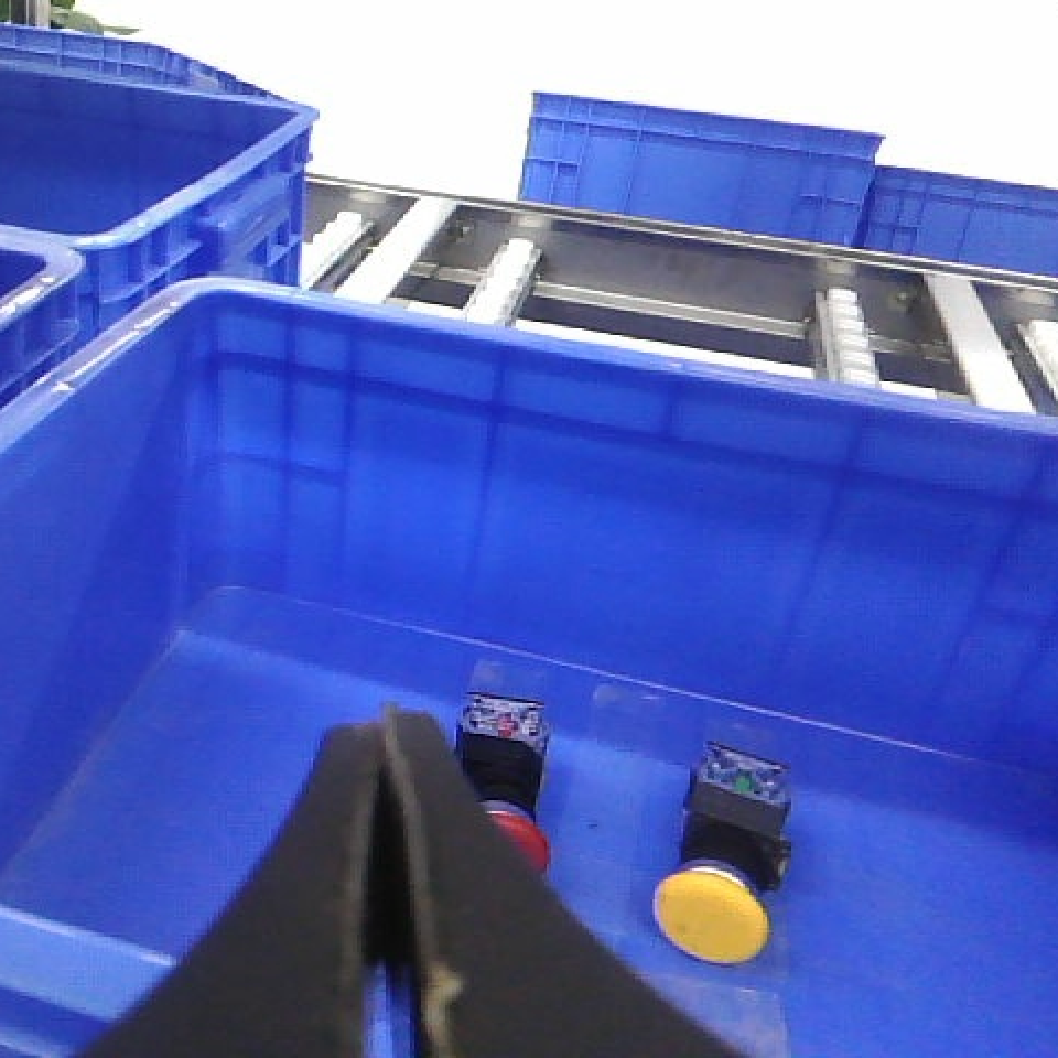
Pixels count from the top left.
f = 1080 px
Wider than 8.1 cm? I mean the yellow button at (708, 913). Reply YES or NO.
NO
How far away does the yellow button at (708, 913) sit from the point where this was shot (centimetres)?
Approximately 36.8 cm
